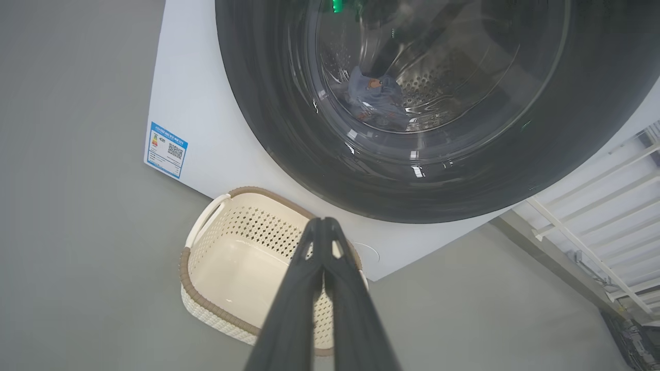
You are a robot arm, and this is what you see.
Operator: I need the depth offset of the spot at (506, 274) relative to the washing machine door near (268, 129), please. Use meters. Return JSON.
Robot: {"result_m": 0.709}
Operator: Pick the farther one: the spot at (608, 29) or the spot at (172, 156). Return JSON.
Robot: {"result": "spot at (172, 156)"}
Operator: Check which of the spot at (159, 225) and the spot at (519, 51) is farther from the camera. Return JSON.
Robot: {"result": "spot at (159, 225)"}
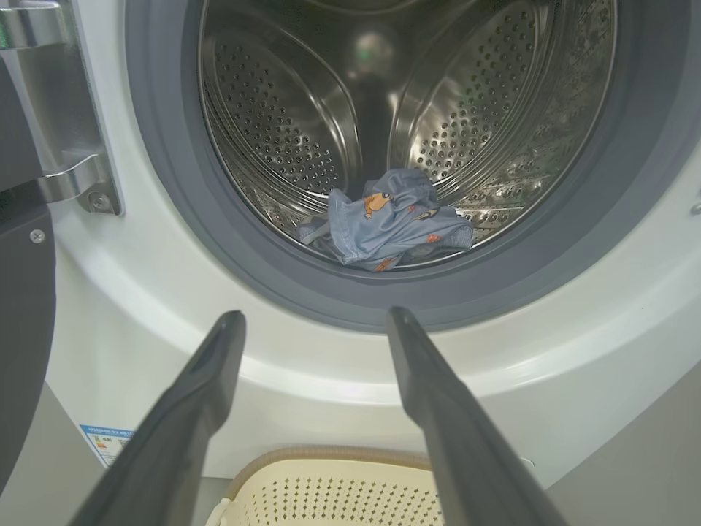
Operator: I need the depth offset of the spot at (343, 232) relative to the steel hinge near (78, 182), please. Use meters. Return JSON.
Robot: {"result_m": 0.130}
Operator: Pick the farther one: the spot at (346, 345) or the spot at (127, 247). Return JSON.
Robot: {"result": "spot at (346, 345)"}
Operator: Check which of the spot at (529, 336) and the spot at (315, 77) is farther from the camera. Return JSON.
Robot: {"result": "spot at (315, 77)"}
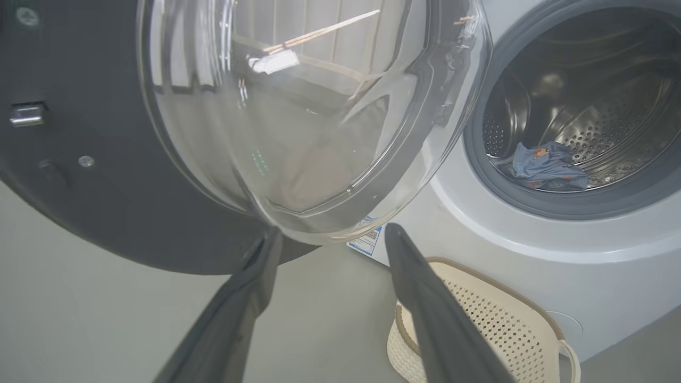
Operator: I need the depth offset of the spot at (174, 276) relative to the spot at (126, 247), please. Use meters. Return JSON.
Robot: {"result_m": 0.388}
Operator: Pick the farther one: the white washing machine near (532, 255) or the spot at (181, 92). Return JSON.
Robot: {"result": "white washing machine near (532, 255)"}
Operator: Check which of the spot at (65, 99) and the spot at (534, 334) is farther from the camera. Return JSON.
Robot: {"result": "spot at (534, 334)"}
